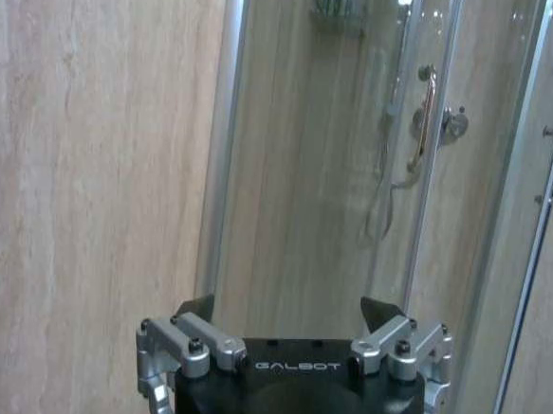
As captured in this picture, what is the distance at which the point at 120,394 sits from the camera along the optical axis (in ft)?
1.853

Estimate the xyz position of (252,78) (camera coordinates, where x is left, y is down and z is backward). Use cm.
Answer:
(5.4, -22.3, -70.9)

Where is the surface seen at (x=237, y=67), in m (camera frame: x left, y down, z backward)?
(0.088, -0.236, -0.694)

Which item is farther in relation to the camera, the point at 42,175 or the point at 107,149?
the point at 107,149

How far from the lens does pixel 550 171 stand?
33.68 inches

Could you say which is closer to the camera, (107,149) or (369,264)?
(107,149)

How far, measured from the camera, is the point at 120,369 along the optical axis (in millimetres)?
553

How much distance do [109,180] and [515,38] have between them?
59.30 inches

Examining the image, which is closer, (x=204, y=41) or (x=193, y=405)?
(x=193, y=405)

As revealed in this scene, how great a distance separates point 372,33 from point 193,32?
0.360m

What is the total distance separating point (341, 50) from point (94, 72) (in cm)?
48.4

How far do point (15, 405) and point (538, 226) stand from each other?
1180 millimetres

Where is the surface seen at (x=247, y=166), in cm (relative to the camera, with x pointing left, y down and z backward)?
(6.9, -7.2, -72.5)

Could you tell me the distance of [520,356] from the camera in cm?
122.8

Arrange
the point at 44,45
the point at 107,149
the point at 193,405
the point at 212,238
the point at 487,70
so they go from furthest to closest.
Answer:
the point at 487,70
the point at 212,238
the point at 107,149
the point at 44,45
the point at 193,405

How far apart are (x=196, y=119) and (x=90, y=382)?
399 millimetres

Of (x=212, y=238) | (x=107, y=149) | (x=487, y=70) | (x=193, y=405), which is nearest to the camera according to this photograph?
(x=193, y=405)

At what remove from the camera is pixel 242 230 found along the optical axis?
2.423ft

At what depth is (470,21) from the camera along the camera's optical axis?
4.086 ft

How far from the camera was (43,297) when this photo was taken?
1.311 ft

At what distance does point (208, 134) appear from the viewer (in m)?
0.683

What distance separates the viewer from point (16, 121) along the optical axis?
33.7 cm

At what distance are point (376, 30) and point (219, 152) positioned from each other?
1.259ft
